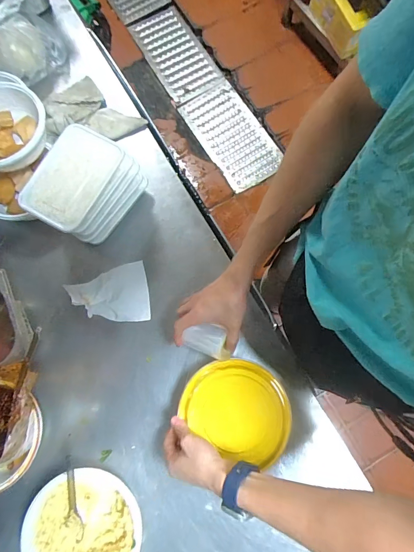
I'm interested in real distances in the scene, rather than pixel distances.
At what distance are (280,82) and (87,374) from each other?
1.54 m

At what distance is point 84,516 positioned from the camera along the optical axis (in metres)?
0.54

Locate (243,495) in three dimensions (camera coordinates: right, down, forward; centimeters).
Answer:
(4.3, 25.6, 39.6)

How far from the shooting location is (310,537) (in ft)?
1.12

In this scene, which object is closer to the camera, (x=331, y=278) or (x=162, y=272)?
(x=331, y=278)

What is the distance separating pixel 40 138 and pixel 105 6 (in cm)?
144.2

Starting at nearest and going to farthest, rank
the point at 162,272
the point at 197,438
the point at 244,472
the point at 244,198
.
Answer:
the point at 244,472, the point at 197,438, the point at 162,272, the point at 244,198

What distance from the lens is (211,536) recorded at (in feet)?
1.78

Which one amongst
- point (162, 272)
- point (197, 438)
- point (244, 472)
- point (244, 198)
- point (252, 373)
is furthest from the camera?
point (244, 198)

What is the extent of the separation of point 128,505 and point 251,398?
9.74 inches

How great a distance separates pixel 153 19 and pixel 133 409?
181.7 centimetres

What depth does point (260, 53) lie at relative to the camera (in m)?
1.71

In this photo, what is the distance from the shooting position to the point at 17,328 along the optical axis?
0.54 m

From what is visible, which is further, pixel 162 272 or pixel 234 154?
pixel 234 154

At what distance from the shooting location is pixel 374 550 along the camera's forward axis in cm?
29.5

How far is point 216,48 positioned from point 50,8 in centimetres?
108.6

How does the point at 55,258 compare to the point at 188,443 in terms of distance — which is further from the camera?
the point at 55,258

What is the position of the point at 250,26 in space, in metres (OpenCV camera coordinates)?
(0.212, -1.209, 1.648)

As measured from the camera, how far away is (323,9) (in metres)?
1.50

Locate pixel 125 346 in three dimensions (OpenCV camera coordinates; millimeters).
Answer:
(-150, 129, 620)

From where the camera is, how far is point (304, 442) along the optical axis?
576mm

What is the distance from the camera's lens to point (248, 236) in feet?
1.50

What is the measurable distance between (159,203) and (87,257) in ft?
0.62
